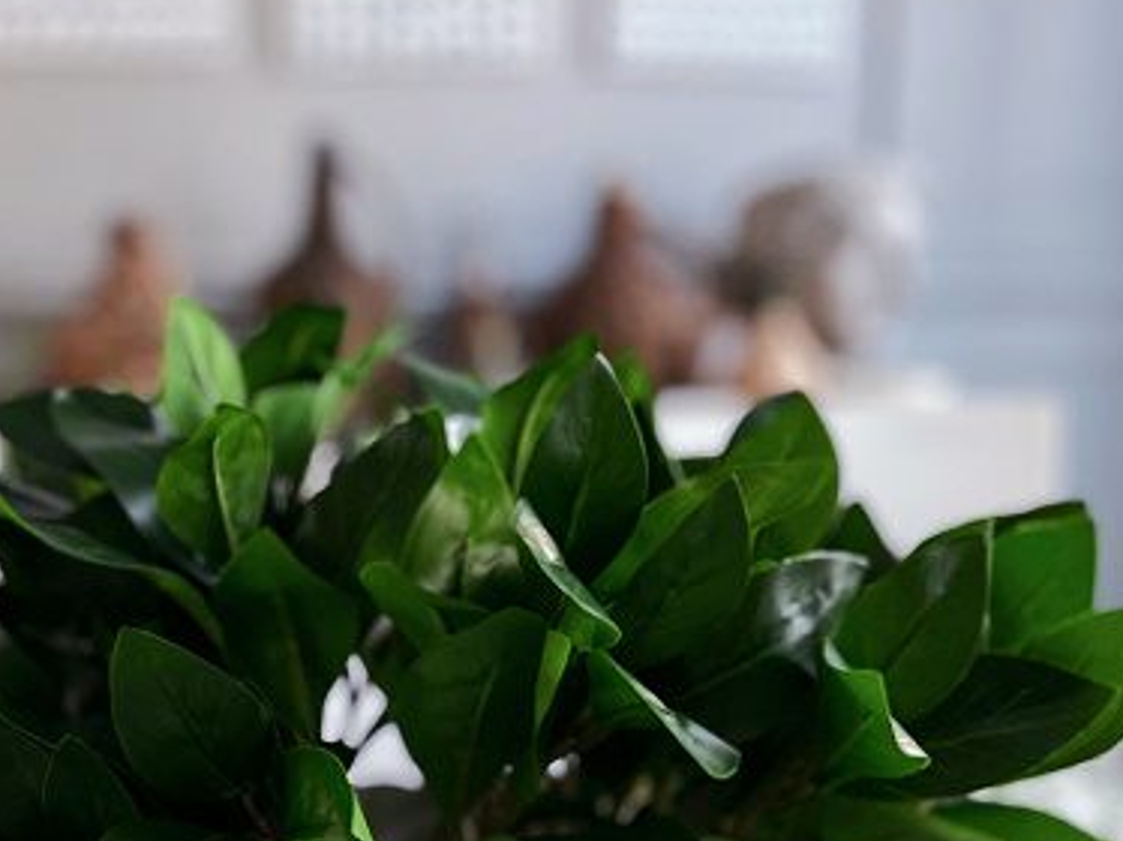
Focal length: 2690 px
What distance is the blurred decorative figurine at (331, 262) from the camera at? Tell me briefly.
=> Somewhere near 8.1 feet.
What distance is the green leafy plant at (283, 665) from the camera at? Tell me briefly.
=> Somewhere near 2.2 feet.
